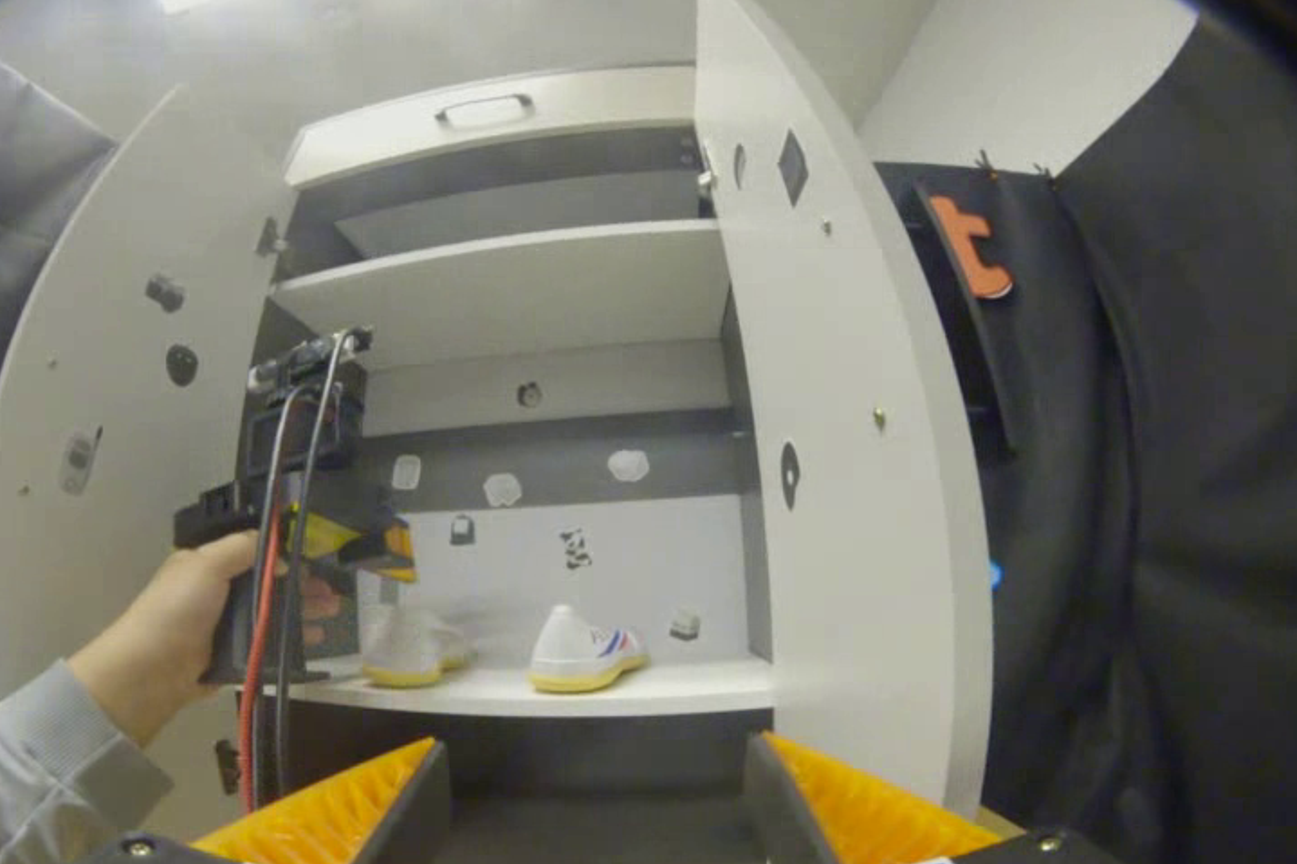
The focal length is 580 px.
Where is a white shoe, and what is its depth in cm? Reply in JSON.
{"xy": [581, 653], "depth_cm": 43.3}
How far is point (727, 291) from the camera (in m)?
0.61
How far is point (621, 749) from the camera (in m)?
0.64
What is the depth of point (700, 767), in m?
0.63
